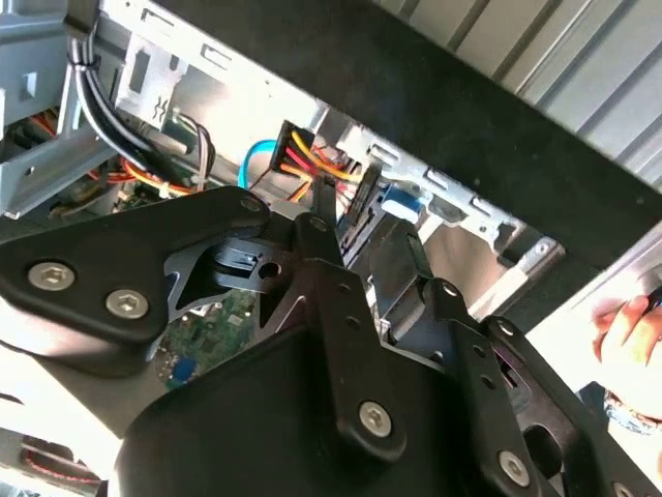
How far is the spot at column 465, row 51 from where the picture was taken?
0.282 m
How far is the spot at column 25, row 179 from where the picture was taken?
0.214 m
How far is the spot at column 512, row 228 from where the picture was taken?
0.170 m
